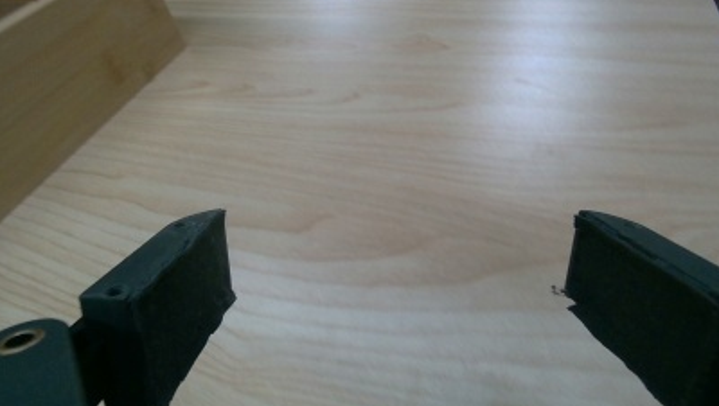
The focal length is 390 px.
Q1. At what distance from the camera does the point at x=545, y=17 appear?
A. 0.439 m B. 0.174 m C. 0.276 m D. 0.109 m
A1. C.

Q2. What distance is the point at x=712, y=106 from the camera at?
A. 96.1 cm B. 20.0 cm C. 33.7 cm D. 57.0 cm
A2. B.

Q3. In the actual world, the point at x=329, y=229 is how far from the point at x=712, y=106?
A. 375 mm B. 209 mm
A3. B.

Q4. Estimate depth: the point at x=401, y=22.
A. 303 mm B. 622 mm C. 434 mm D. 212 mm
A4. A.

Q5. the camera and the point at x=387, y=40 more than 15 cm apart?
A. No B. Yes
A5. B.

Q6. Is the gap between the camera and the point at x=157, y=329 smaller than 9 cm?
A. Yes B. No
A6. A.

